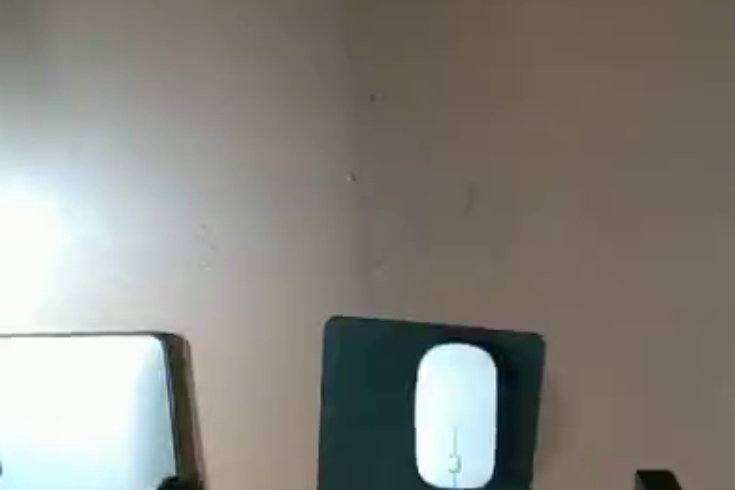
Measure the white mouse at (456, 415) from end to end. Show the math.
Physical span ≈ 11.0 cm
Edges: (456, 343), (456, 489)
Apparent span = 489 - 343 = 146 px
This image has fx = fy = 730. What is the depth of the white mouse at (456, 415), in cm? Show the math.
Distance = focal length × physical span / apparent span = 730 × 11.0 / 146 = 55.0 cm
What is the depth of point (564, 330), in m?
0.531
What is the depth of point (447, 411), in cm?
52.6
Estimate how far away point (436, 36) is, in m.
0.502
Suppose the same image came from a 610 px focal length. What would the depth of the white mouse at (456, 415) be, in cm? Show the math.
Distance = focal length × physical span / apparent span = 610 × 11.0 / 146 = 46.0 cm
